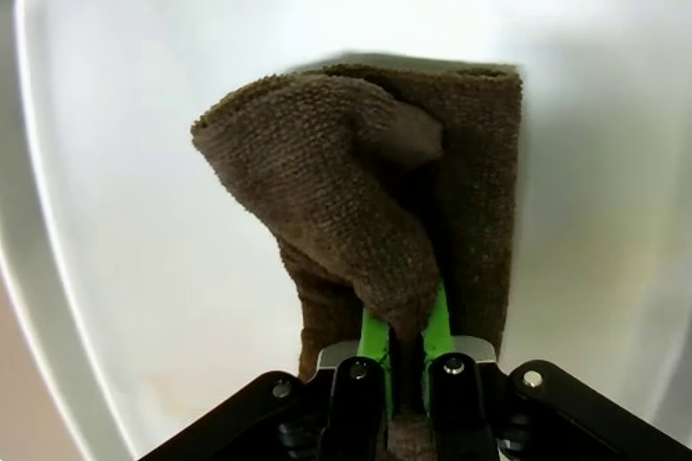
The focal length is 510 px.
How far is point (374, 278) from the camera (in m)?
0.12
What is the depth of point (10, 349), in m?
0.25
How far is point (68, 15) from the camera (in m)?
0.16
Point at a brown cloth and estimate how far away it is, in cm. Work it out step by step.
Location: (375, 171)
Endpoints: (349, 66), (393, 329)
Apparent span = sqrt((393 - 349)**2 + (329 - 66)**2) = 267 px
Actual span ~ 7.1 cm
Distance from the camera = focal length * actual span / apparent span = 510 * 7.1 / 267 = 13.6 cm
